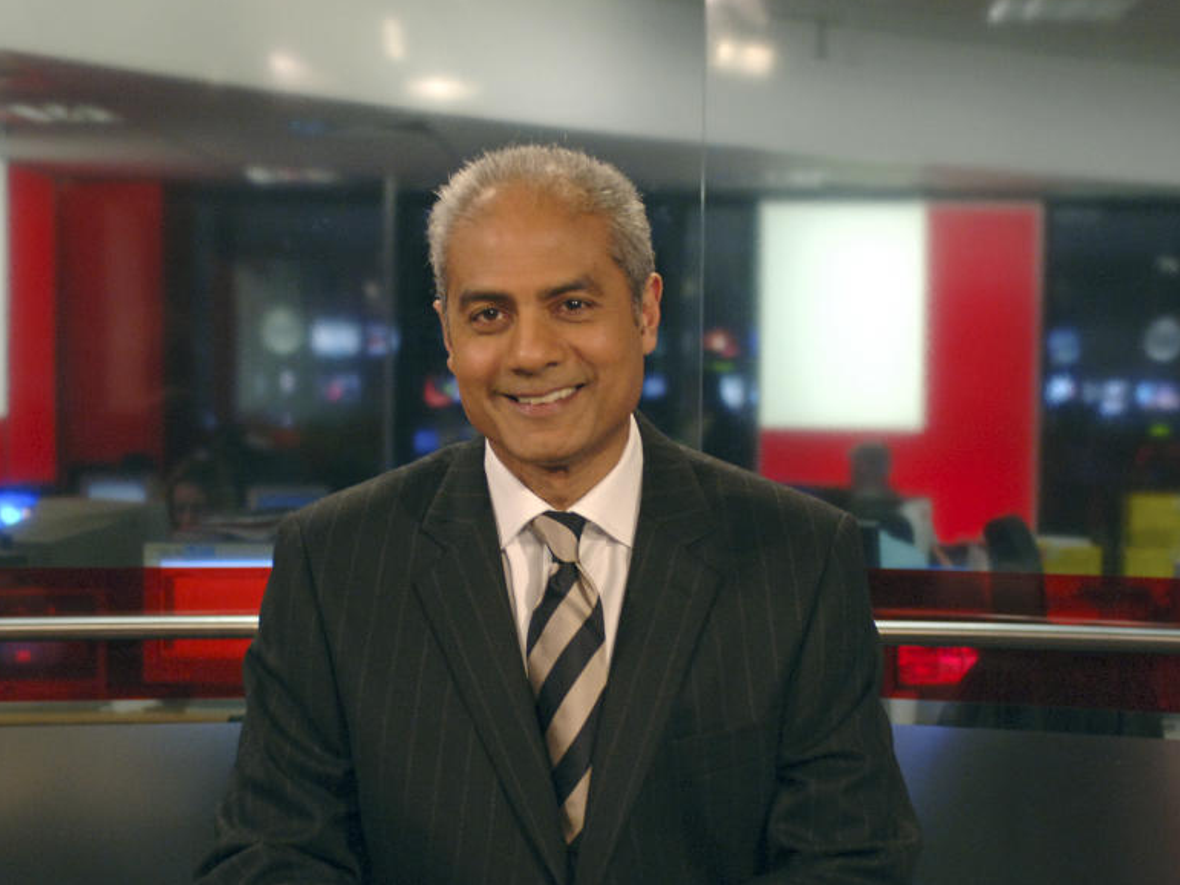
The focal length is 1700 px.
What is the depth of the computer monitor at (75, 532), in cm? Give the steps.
Edges: (5, 531), (164, 531)
Actual size ≈ 35.9 cm
Apparent size = 164 − 5 = 159 px
Depth = focal length × actual size ÷ apparent size = 1700 × 35.9 ÷ 159 = 383.8 cm
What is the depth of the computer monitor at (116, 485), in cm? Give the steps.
Edges: (79, 484), (155, 486)
Actual size ≈ 18.8 cm
Apparent size = √((155 − 79)² + (486 − 484)²) = 76 px
Depth = focal length × actual size ÷ apparent size = 1700 × 18.8 ÷ 76 = 420.5 cm
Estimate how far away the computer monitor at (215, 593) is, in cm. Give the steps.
Edges: (210, 542), (211, 694)
Actual size ≈ 31.7 cm
Apparent size = √((211 − 210)² + (694 − 542)²) = 152 px
Depth = focal length × actual size ÷ apparent size = 1700 × 31.7 ÷ 152 = 354.5 cm
